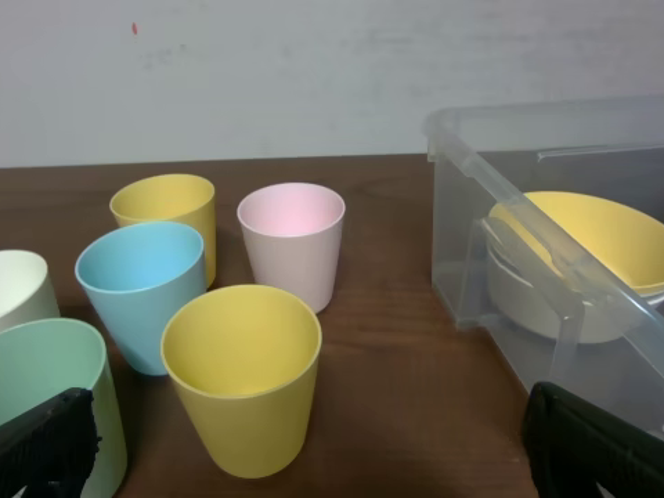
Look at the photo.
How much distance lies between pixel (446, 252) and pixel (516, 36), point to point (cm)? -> 33.2 cm
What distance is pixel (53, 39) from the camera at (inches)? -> 19.3 in
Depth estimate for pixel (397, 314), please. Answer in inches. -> 13.7 in
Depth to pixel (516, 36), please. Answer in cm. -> 52.6 cm
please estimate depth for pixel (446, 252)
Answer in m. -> 0.340 m
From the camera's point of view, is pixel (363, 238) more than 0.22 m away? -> yes
